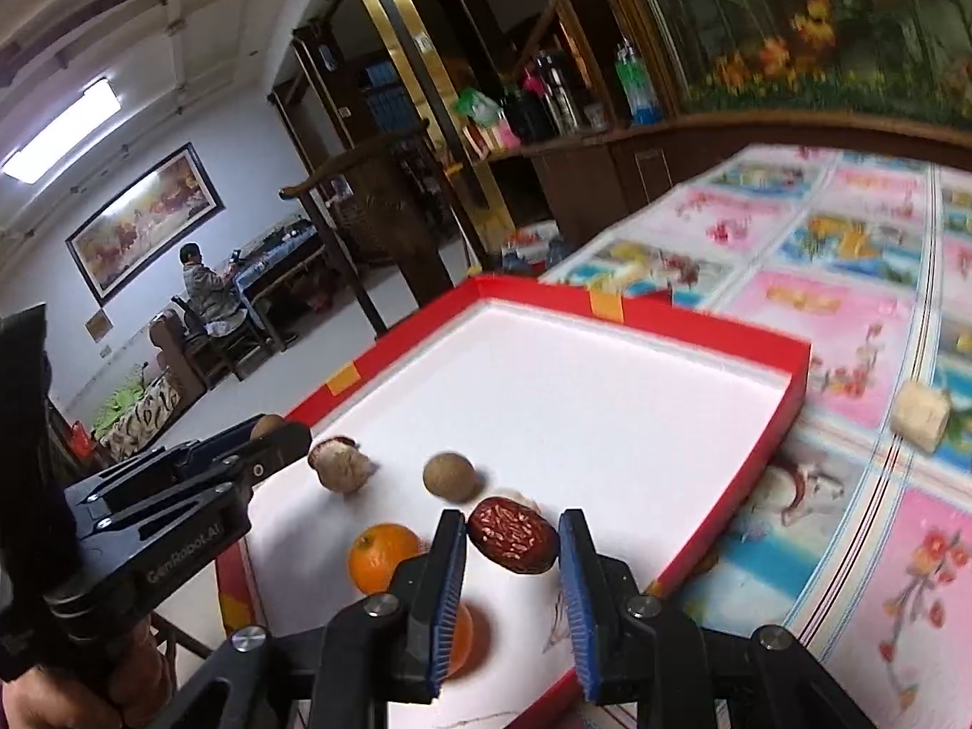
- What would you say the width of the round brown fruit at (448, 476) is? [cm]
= 2.6
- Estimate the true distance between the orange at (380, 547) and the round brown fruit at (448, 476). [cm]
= 4.4
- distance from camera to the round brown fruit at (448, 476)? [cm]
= 18.7
